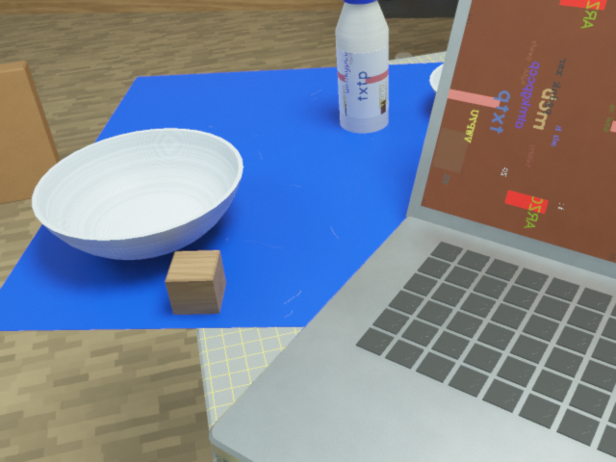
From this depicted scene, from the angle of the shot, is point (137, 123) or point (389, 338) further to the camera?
point (137, 123)

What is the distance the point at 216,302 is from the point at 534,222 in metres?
0.21

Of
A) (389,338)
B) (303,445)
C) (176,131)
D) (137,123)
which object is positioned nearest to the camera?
(303,445)

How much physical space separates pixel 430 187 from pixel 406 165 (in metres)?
0.09

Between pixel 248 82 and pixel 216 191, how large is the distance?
0.24 m

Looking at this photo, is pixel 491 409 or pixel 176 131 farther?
pixel 176 131

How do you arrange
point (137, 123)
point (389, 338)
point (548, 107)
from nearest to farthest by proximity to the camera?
point (389, 338) → point (548, 107) → point (137, 123)

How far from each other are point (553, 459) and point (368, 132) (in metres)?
0.36

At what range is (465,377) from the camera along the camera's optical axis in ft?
1.17

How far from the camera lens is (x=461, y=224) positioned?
461 millimetres

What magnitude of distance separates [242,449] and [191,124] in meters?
0.39

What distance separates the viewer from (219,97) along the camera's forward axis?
698 millimetres

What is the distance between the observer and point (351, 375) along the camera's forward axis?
0.36 metres

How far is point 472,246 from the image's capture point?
0.45 metres

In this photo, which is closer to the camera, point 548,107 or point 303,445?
point 303,445

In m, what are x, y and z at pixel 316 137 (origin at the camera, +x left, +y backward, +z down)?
(-0.007, -0.613, -0.086)

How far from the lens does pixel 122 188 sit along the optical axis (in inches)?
21.30

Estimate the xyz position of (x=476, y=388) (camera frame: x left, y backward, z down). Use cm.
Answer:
(-8.8, -35.0, 8.2)

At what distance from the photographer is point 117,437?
3.729ft

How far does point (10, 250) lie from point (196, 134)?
1.24m

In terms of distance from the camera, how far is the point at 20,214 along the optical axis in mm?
1729

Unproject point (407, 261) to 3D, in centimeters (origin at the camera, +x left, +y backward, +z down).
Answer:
(-6.5, -44.0, 2.0)

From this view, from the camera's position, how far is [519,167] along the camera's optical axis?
437 millimetres
